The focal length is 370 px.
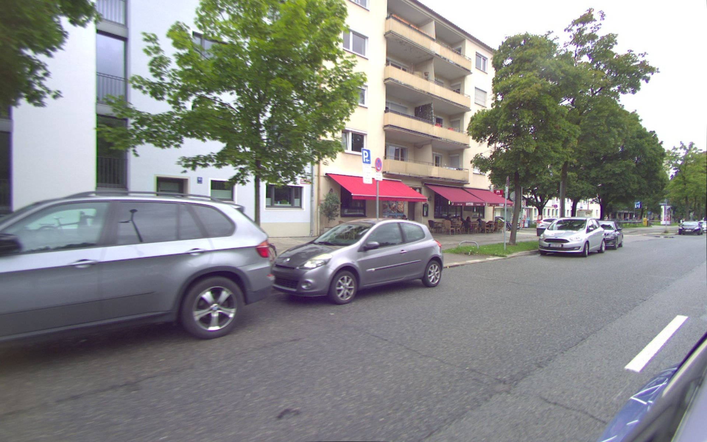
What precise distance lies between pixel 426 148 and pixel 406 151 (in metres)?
1.43

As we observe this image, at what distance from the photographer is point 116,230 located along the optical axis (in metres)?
4.04

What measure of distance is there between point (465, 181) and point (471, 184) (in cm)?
188

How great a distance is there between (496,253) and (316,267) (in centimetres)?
1072

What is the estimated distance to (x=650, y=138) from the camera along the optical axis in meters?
44.1

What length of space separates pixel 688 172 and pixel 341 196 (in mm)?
56755

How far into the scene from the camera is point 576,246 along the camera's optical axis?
47.5 ft

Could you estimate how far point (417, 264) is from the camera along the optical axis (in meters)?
7.63

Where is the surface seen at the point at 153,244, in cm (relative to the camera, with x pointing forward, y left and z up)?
(423, 226, -31)

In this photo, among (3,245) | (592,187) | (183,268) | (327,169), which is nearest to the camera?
(3,245)

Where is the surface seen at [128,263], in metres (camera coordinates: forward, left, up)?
(4.03, 2.42, -0.50)

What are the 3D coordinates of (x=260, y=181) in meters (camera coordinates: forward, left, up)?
(8.74, 2.10, 0.81)

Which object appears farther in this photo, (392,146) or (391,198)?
(392,146)

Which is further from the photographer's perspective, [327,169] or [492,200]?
[492,200]

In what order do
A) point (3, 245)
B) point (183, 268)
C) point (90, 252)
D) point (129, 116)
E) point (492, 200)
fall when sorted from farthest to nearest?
point (492, 200) → point (129, 116) → point (183, 268) → point (90, 252) → point (3, 245)

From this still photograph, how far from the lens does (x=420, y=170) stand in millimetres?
23977

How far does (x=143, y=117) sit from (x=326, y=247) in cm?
497

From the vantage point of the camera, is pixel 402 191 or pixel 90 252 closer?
pixel 90 252

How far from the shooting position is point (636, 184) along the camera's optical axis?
41.5 meters

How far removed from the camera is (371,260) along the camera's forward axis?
6.79 m

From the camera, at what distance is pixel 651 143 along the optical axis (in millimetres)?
41168

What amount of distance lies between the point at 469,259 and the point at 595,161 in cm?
3974

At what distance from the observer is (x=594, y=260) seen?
42.3ft
